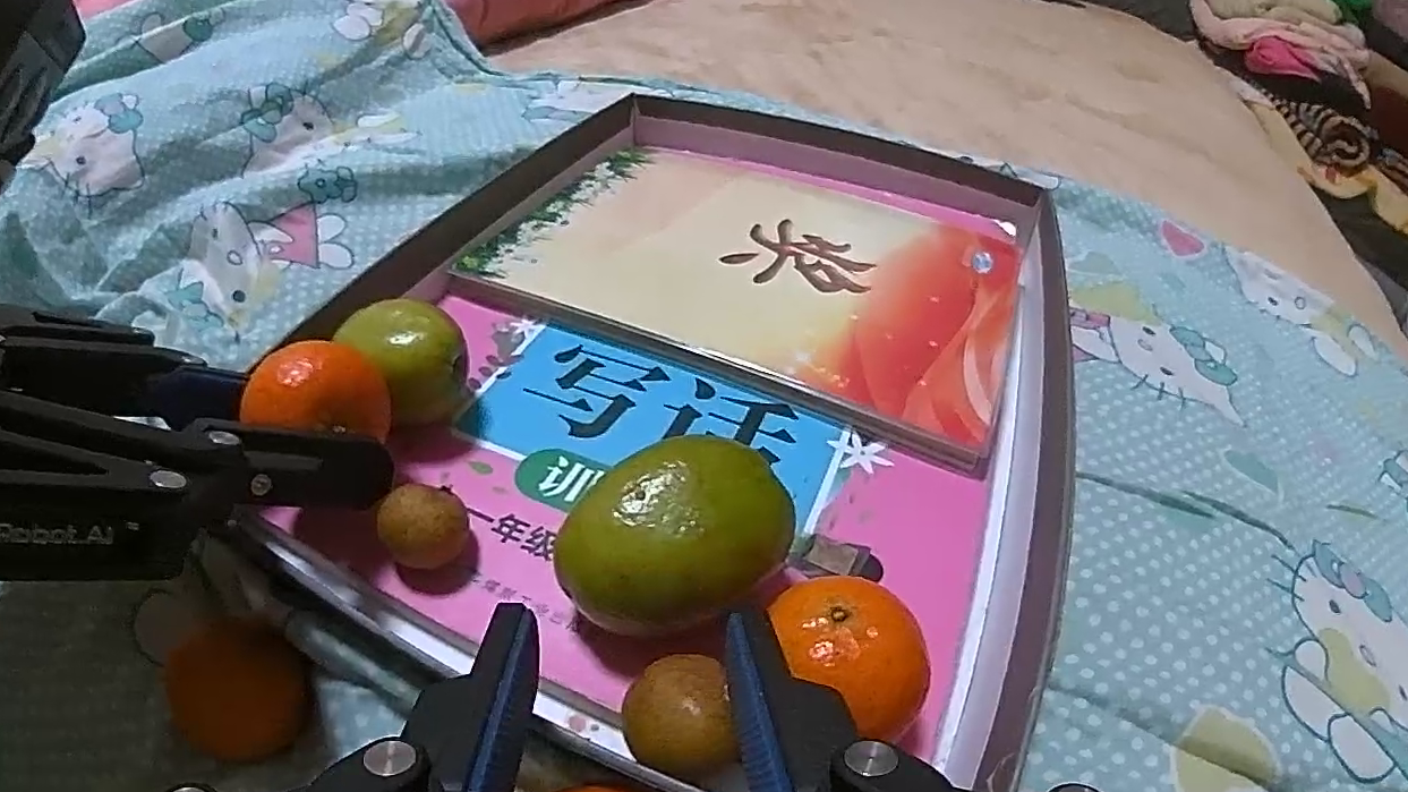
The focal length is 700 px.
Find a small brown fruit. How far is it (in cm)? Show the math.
Location: (423, 528)
Endpoints: (423, 485), (423, 570)
Apparent size = 570 - 485 = 85 px
Real size ≈ 2.1 cm
Distance = focal length · real size / apparent size = 700 · 2.1 / 85 = 17.3 cm
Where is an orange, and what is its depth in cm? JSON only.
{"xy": [851, 656], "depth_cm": 12.1}
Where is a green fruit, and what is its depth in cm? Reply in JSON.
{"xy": [675, 537], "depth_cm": 14.3}
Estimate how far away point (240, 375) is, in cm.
17.2
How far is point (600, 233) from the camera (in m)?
0.275
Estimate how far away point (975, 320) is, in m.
0.234
